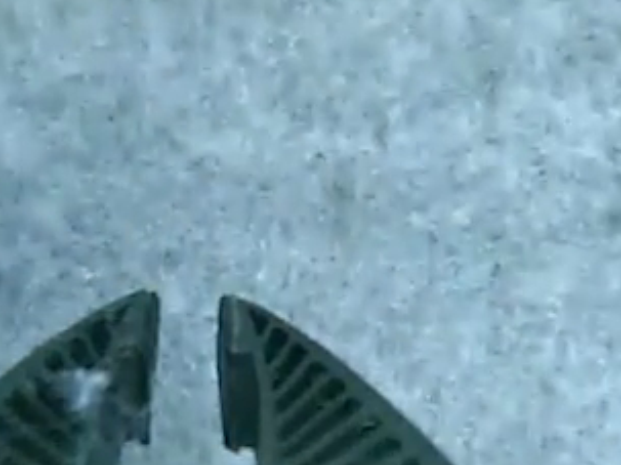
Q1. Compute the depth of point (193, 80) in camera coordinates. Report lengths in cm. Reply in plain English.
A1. It's about 13.6 cm away.

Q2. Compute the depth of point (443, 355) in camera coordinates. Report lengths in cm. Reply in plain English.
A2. It's about 14.1 cm away.

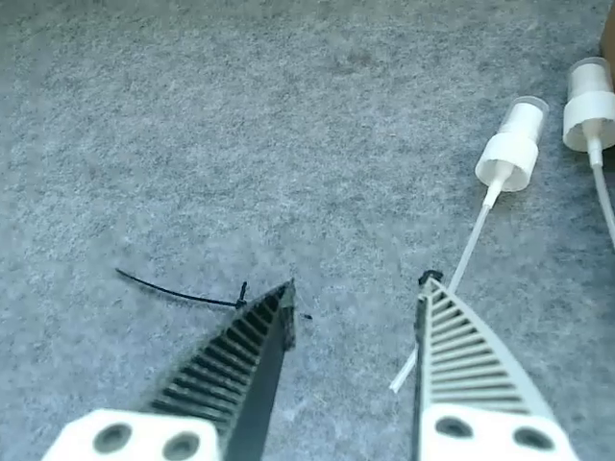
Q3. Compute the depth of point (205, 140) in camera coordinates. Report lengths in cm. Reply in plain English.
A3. It's about 25.7 cm away.

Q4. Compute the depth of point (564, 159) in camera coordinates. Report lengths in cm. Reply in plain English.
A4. It's about 20.2 cm away.

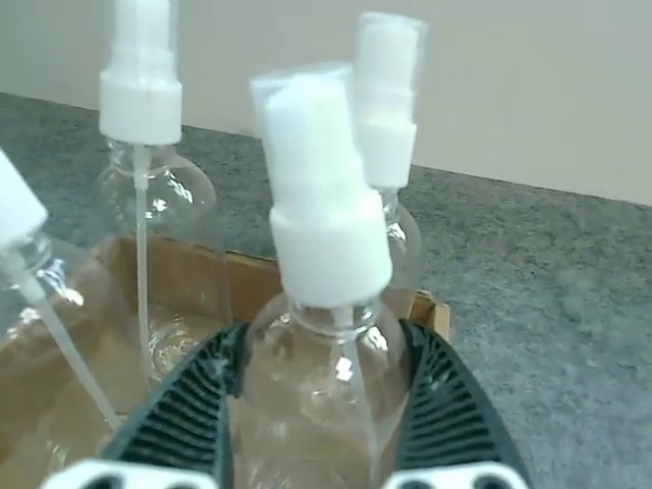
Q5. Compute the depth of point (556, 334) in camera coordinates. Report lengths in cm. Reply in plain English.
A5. It's about 23.3 cm away.

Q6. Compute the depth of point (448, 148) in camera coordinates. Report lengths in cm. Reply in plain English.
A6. It's about 34.8 cm away.

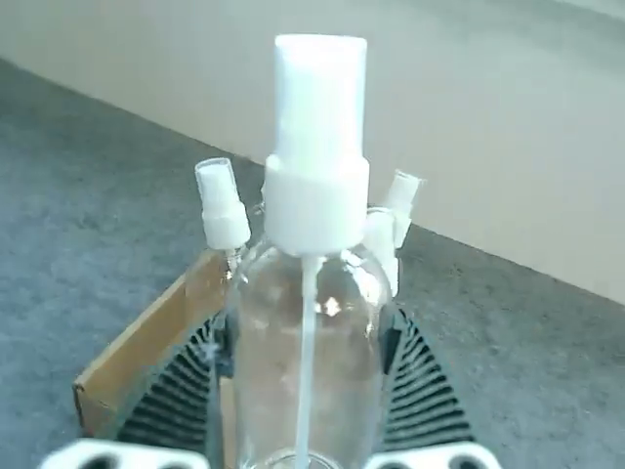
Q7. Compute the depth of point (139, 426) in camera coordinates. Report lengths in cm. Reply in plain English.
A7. It's about 8.0 cm away.

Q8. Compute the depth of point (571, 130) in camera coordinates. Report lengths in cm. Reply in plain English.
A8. It's about 39.4 cm away.

